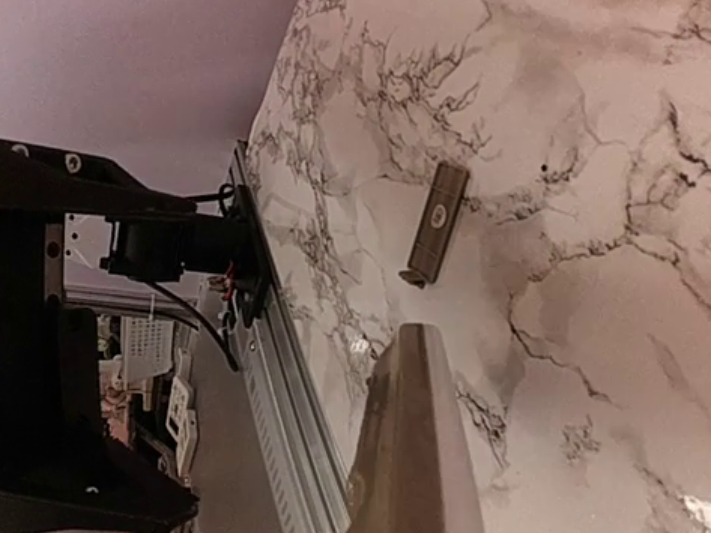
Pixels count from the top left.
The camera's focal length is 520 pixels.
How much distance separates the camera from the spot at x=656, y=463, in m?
approximately 0.12 meters
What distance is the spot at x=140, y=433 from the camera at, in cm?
approximately 327 centimeters
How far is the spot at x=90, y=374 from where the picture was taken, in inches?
approximately 7 inches
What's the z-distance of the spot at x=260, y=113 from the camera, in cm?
approximately 61 centimeters
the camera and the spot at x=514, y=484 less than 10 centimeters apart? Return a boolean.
false
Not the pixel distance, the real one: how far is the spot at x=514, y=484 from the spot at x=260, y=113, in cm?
approximately 54 centimeters
